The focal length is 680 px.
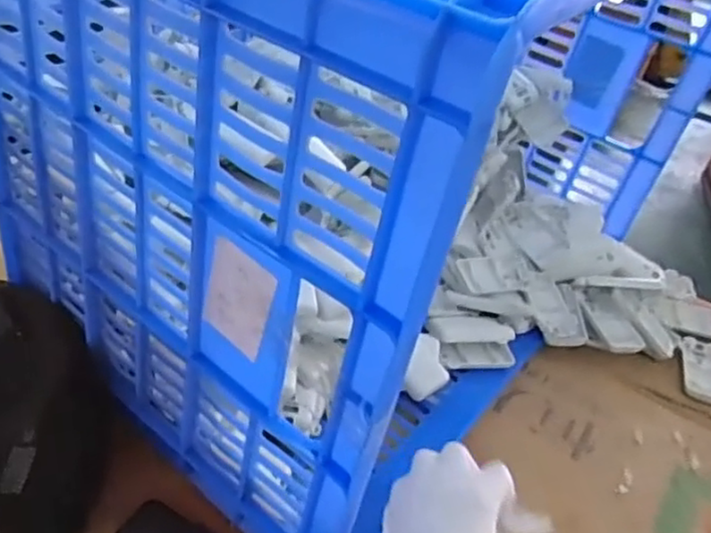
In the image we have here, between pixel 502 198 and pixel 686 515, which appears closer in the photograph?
pixel 686 515

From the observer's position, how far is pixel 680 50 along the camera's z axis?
0.769 m

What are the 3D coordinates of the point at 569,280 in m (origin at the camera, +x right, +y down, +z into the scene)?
(0.238, 0.015, 0.827)

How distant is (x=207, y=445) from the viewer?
0.526 meters

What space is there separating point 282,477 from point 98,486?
171 mm

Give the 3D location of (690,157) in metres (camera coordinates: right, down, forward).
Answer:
(1.100, -0.369, 2.466)

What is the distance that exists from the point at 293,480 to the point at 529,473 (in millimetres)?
277

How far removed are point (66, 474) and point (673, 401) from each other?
61.7 centimetres

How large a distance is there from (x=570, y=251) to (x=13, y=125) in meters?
0.603

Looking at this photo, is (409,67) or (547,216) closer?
(409,67)

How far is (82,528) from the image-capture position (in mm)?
521

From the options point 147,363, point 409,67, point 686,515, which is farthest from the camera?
point 686,515

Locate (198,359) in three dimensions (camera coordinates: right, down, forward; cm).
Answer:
(-11.4, 6.6, 47.5)

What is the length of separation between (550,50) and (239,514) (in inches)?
25.18

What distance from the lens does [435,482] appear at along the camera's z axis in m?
0.503

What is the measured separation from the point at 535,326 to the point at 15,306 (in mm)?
529

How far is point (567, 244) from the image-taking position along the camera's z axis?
2.645ft

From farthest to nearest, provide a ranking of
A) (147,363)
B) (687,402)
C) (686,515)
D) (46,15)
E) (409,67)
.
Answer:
(687,402) > (686,515) > (147,363) > (46,15) > (409,67)

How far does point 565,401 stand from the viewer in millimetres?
746

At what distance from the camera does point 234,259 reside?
1.336 feet

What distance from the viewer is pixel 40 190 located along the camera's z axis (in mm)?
513

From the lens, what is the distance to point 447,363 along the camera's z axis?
27.66 inches

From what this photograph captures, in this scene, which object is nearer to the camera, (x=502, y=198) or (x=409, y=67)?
(x=409, y=67)
